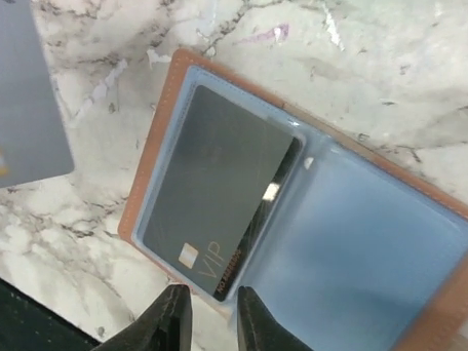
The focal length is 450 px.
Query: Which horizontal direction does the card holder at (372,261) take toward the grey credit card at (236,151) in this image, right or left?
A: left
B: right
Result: A
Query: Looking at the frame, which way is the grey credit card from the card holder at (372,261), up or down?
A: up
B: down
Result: A
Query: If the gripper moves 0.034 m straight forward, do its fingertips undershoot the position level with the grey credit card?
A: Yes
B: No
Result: A
